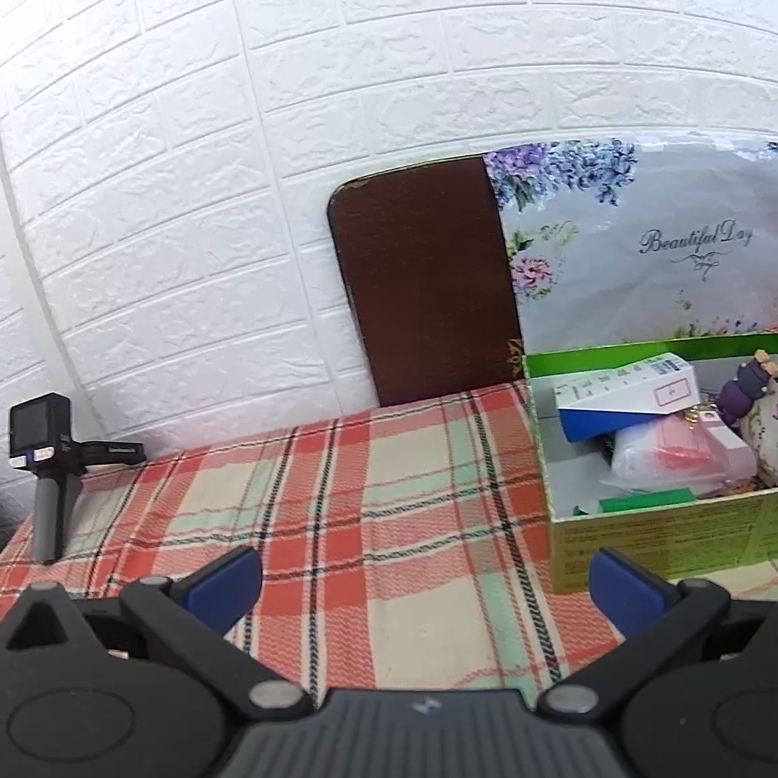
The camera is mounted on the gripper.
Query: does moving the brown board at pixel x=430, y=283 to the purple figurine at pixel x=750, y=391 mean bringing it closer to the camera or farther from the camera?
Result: closer
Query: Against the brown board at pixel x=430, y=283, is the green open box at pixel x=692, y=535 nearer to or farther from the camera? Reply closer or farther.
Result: closer
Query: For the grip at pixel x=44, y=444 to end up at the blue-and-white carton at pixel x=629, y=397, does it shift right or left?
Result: right
